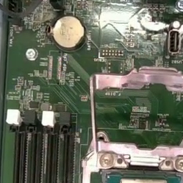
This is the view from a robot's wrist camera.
Query: Could you estimate how far the surface at (157,60) is from the camera? In inches, please. Answer in JSON.
Result: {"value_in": 7.2}
Query: Please report the distance between the lens and the surface at (146,101). In inches, please. Answer in JSON.
Result: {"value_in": 7.2}
Query: Please tell me the depth of the surface at (33,15) as seen from the camera. In inches, please. Answer in JSON.
Result: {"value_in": 7.7}
Query: Give me the range from the camera to the surface at (50,4). In inches, please. Answer in JSON.
Result: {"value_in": 7.7}
Query: What is the distance between the surface at (146,101) and the surface at (71,59), measured point to point? In inches, please. Answer in JSON.
Result: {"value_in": 2.1}
Query: What depth does the camera see the surface at (87,150) at? In inches, please. Answer in JSON.
Result: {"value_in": 7.3}
